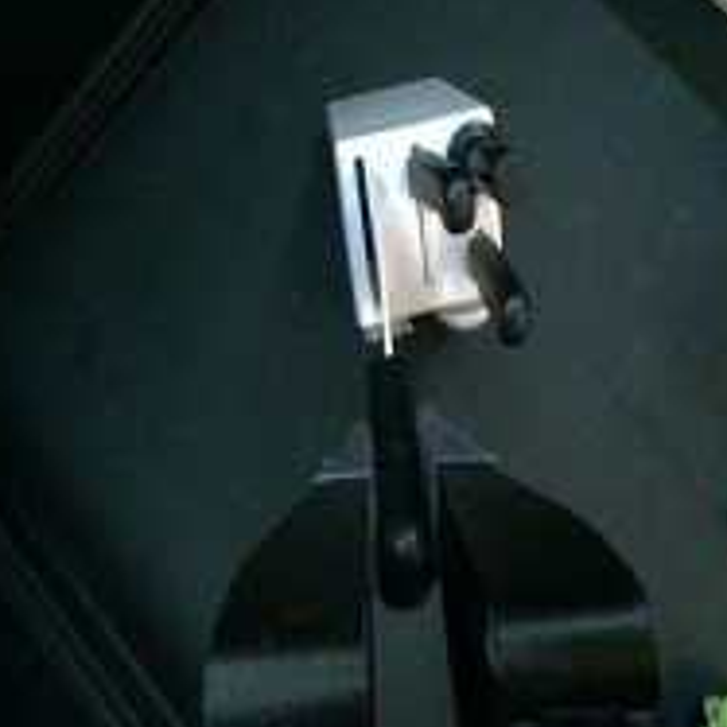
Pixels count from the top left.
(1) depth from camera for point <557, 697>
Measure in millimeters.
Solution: 71mm
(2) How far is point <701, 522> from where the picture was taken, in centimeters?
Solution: 35.5cm
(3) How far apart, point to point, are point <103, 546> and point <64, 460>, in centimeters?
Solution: 4.8cm
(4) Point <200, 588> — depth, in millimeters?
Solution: 376mm
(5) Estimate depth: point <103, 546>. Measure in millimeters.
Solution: 383mm
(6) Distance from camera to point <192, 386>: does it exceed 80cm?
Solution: no
